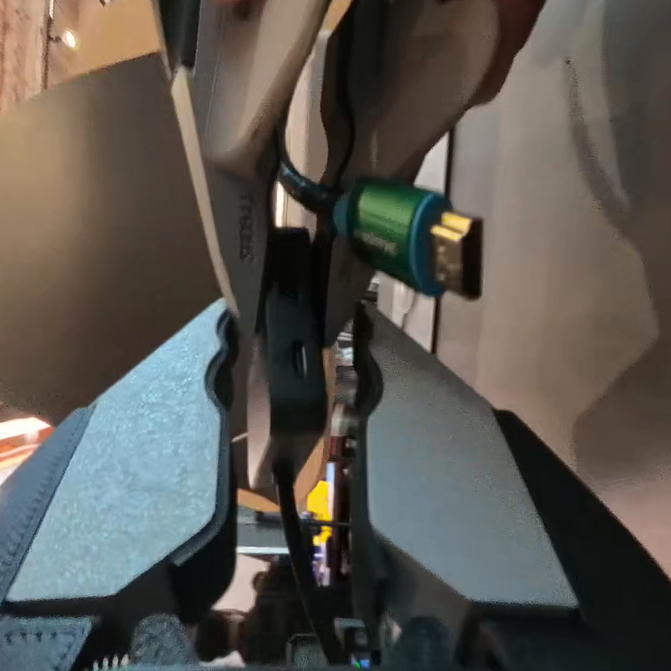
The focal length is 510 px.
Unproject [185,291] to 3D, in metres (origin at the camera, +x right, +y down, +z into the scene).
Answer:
(-0.103, -0.029, 0.338)

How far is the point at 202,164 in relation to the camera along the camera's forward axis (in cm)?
11.6

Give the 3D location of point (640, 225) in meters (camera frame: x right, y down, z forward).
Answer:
(0.074, -0.027, 0.134)

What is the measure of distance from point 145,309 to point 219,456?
307 mm

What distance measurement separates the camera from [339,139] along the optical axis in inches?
5.44

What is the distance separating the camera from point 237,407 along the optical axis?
0.317 metres

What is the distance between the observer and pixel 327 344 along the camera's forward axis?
130 mm

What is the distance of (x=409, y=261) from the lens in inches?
3.84

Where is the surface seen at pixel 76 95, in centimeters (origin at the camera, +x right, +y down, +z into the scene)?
(-20.5, -18.8, 39.2)

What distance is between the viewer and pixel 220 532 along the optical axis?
71 mm

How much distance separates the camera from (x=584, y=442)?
15.2 centimetres

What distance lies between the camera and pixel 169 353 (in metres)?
0.105

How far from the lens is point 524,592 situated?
65 mm
